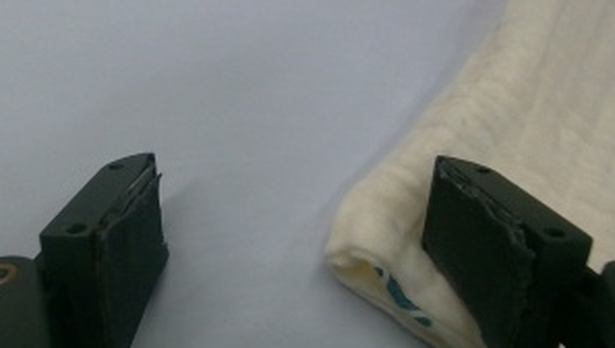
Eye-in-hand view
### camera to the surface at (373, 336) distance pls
The distance between the lens and the surface at (373, 336) is 9.9 cm.

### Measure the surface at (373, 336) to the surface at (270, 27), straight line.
distance from the surface at (373, 336) to the surface at (270, 27) is roughly 9.7 cm

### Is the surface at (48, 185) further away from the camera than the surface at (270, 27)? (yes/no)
No

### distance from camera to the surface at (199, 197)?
The range from the camera to the surface at (199, 197) is 11.0 cm.

